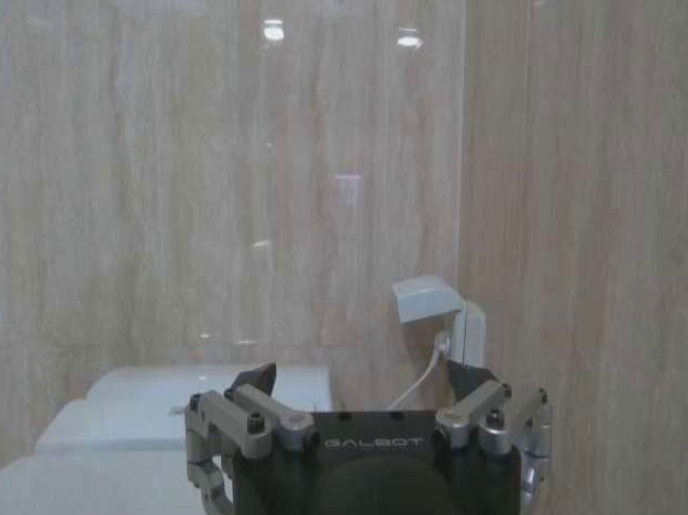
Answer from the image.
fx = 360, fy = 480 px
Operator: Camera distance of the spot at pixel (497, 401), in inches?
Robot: The camera is 5.4 in from the spot at pixel (497, 401).
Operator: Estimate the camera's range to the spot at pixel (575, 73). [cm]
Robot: The camera is 37.4 cm from the spot at pixel (575, 73).
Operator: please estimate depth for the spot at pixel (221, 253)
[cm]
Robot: Estimated at 70.2 cm.
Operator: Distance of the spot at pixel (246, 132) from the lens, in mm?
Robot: It's about 706 mm away.
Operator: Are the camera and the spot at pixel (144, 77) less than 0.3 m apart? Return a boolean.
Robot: false
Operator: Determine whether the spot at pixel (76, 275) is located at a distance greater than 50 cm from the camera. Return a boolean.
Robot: true
